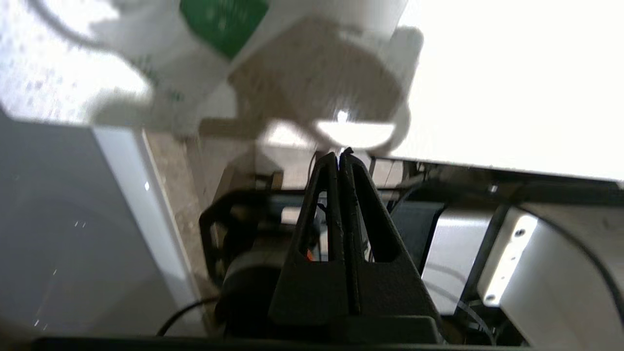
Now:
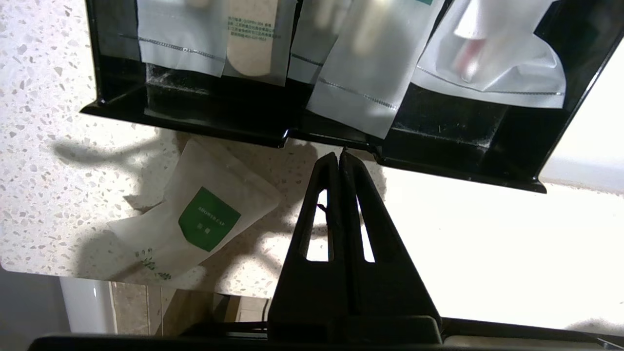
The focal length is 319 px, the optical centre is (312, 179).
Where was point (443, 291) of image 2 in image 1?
[526, 133]
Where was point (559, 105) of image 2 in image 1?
out of view
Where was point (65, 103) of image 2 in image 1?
out of view
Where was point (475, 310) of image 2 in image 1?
[562, 158]
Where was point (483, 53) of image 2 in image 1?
out of view
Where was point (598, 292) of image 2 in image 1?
out of view
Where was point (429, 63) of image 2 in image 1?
out of view
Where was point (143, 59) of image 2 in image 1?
out of view
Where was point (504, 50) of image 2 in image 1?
out of view
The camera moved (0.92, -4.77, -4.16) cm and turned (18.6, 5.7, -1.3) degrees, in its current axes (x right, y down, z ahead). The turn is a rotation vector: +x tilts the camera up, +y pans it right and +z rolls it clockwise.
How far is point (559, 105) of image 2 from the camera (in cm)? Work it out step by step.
Match in image 1: out of view, so can't triangulate
Depth: about 13.6 cm
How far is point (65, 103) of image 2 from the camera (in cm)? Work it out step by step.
Match in image 1: out of view, so can't triangulate
Depth: about 17.6 cm
